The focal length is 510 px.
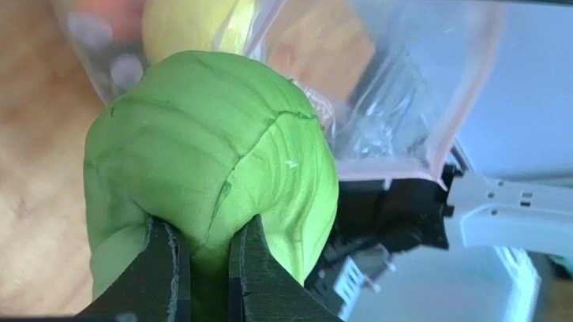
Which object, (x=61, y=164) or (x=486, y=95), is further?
(x=486, y=95)

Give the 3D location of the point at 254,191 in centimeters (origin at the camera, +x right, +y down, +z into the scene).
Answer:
(-0.8, 0.7, 12.1)

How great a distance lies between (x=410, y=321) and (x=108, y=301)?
28.46 inches

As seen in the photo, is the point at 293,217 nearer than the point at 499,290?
Yes

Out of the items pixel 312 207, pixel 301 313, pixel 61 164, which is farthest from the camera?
pixel 61 164

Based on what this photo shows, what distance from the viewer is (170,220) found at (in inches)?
4.48

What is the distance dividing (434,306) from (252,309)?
0.77 metres

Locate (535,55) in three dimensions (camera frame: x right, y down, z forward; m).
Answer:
(0.338, -0.146, 0.753)

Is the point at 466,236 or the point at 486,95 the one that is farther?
the point at 486,95

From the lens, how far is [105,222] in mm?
119

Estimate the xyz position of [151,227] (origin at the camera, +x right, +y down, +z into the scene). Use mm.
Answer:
(-31, 15, 113)

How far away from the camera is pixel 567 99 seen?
2.536 ft

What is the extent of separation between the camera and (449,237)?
0.54m

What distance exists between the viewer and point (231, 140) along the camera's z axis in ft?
0.39

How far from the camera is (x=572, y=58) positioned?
0.73 meters

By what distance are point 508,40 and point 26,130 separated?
64.9 centimetres

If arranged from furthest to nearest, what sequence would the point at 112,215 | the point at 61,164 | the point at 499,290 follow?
the point at 499,290 > the point at 61,164 > the point at 112,215

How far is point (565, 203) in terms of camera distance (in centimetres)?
49.1

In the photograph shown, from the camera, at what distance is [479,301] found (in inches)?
35.59

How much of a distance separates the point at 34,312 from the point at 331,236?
0.35 m

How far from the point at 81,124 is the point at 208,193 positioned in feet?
1.12

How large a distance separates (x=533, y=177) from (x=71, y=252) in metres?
0.75

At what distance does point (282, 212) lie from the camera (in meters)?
0.13
